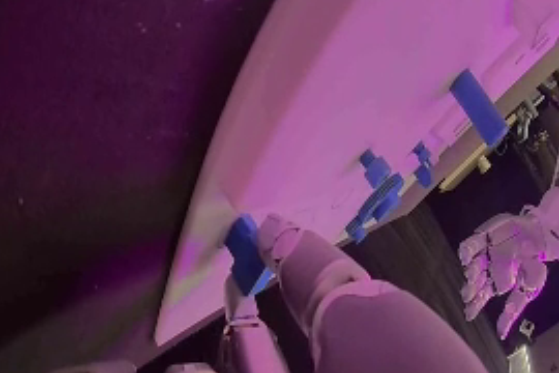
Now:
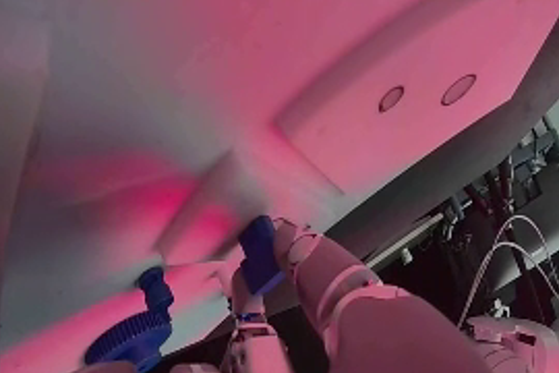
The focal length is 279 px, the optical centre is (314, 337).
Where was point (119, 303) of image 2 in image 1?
[398, 165]
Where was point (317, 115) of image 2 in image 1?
[498, 75]
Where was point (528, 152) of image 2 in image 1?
out of view
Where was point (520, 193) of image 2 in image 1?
out of view
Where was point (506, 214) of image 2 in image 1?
out of view
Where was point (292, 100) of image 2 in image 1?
[489, 69]
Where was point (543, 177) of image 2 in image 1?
out of view
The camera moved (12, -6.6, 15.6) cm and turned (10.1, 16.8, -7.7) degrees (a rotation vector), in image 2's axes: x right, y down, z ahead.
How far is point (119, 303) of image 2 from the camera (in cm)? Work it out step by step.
Match in image 1: (398, 165)
Lens distortion: too large to triangulate
Depth ≈ 12.3 cm
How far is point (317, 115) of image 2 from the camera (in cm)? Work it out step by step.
Match in image 1: (498, 75)
Lens distortion: too large to triangulate
Depth ≈ 8.4 cm
